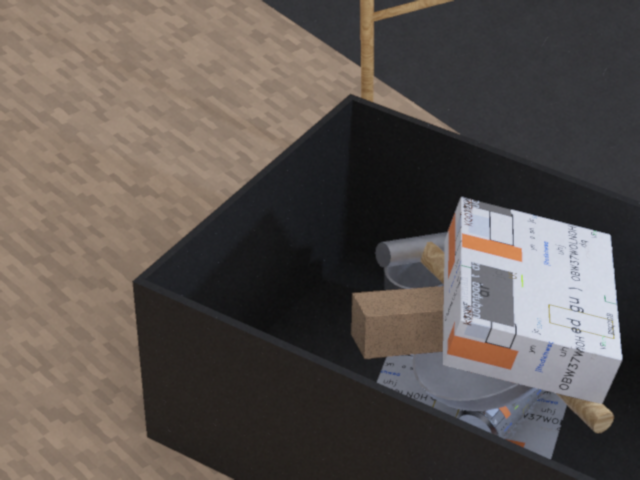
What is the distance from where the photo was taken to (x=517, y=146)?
3.80 m

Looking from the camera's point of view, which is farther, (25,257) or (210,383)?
(25,257)

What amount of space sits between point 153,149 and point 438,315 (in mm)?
660

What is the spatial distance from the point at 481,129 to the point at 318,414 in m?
1.76

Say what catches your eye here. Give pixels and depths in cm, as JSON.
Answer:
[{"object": "box", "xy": [398, 322], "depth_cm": 221.3}]

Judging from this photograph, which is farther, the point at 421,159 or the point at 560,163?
the point at 560,163

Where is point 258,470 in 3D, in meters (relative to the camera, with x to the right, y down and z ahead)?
(-0.064, 0.240, 2.254)

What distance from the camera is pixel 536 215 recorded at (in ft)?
7.81

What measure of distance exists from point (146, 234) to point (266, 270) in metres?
0.25

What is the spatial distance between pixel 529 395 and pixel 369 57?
1.586ft

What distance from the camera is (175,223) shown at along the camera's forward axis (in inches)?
103.75

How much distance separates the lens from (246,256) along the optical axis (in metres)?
2.37

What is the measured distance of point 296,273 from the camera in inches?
97.74

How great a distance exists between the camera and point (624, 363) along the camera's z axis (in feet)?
7.93

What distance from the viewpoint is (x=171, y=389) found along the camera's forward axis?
226.7cm

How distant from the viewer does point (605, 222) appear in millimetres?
2325

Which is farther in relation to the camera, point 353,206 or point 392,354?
point 353,206

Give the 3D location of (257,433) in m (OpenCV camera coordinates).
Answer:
(-0.064, 0.199, 2.220)
